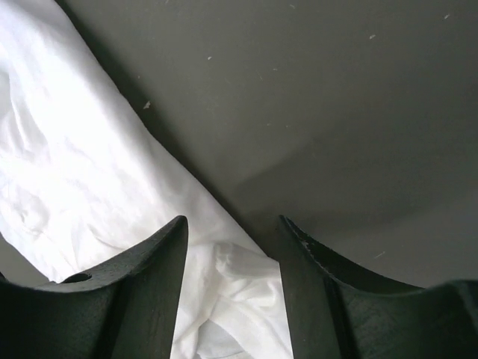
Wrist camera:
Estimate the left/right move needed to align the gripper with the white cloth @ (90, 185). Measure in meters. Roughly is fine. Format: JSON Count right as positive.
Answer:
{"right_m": -0.09}
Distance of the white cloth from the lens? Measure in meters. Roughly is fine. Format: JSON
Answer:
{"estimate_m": 0.18}
